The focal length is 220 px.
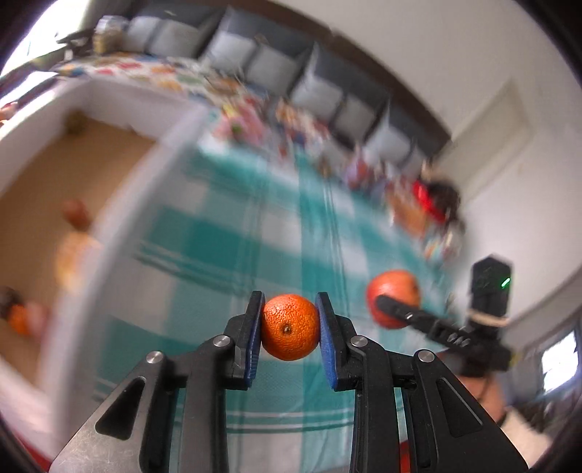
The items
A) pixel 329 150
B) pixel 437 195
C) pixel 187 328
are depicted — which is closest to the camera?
pixel 187 328

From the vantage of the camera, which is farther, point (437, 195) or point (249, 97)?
point (437, 195)

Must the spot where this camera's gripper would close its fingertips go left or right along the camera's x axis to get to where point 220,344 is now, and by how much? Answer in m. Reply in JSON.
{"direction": "left", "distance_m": 0.025}

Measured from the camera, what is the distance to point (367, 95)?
110.8cm

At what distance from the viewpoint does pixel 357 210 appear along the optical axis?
1.892ft

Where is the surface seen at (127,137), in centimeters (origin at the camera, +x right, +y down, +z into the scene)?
(-29.9, -19.2, 30.6)

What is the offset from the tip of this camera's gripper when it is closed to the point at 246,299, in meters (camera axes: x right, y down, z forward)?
(-0.053, 0.039, 0.146)

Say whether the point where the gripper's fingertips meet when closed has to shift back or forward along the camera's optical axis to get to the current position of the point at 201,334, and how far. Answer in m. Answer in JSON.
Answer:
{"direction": "forward", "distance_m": 0.090}

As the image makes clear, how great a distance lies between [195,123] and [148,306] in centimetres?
24.5

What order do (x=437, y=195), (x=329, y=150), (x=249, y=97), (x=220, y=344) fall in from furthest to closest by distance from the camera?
1. (x=437, y=195)
2. (x=249, y=97)
3. (x=329, y=150)
4. (x=220, y=344)

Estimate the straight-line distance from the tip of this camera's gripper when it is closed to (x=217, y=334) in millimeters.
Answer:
146

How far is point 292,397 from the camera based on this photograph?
22.4cm

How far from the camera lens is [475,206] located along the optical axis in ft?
5.77

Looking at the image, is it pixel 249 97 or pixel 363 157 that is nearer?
pixel 363 157

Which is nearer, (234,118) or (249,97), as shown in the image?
(234,118)

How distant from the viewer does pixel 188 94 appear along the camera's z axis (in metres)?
0.66

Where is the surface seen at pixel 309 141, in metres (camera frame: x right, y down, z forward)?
(0.087, -0.423, 0.892)

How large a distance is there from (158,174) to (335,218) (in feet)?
1.25

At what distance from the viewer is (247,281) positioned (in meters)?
0.29

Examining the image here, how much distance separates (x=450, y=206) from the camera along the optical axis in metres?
1.31

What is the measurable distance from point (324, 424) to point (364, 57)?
167.5 centimetres

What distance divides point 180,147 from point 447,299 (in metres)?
0.82

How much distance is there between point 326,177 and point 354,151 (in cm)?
10.5

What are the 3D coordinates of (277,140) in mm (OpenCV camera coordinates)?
(-25, -235, 489)

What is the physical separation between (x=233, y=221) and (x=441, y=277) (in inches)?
28.52

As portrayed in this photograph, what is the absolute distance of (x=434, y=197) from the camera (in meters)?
1.34

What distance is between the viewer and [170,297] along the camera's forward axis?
22.5 centimetres
